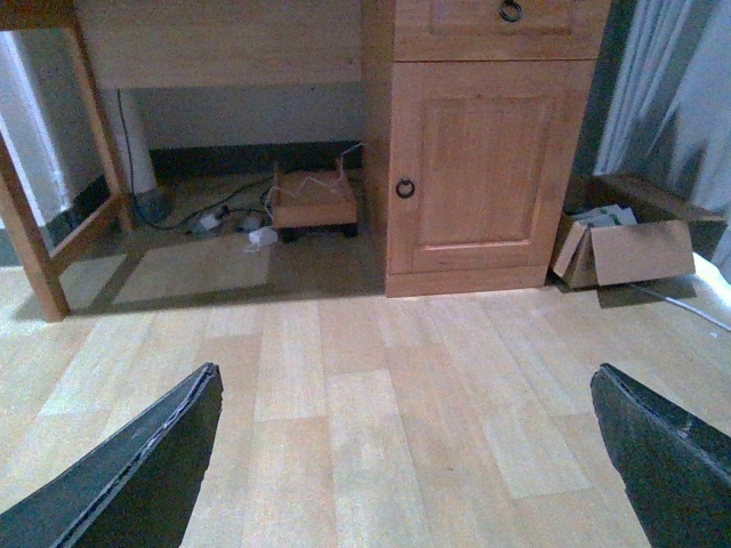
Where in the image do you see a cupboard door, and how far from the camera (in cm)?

480,171, 97.4 centimeters

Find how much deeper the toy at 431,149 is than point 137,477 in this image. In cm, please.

The camera can't see the toy from here.

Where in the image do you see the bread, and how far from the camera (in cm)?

I don't see the bread anywhere in the frame.

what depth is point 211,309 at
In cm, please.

about 107.7 centimeters

